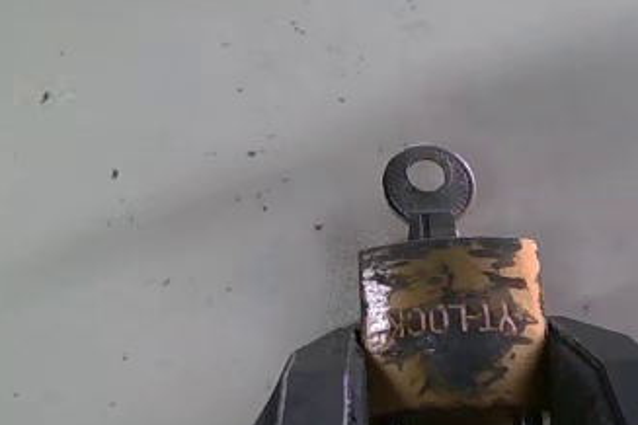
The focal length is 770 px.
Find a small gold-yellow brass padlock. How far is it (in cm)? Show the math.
Location: (455, 324)
Edge pixels: (364, 328), (545, 320)
Size in the image = sqrt((545 - 364)^2 + (328 - 320)^2) = 181 px
True size: about 2.2 cm
Distance from the camera = focal length * true size / size in the image = 770 * 2.2 / 181 = 9.4 cm
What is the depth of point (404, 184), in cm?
10.0
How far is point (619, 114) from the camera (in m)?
0.12
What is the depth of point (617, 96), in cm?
12.0
